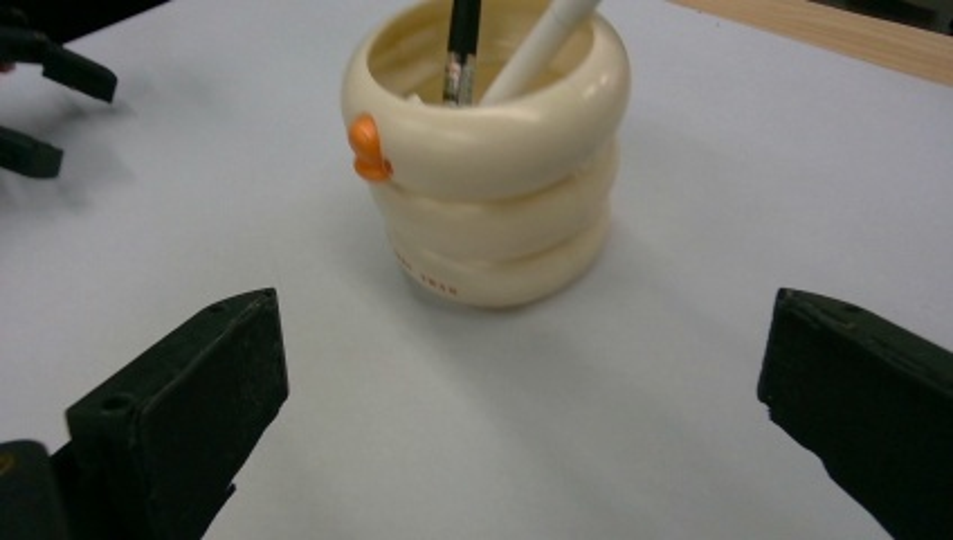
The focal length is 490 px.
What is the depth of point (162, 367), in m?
0.064
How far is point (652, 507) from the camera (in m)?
0.163
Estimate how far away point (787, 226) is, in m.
0.227
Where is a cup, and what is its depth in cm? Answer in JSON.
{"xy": [495, 192], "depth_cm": 15.5}
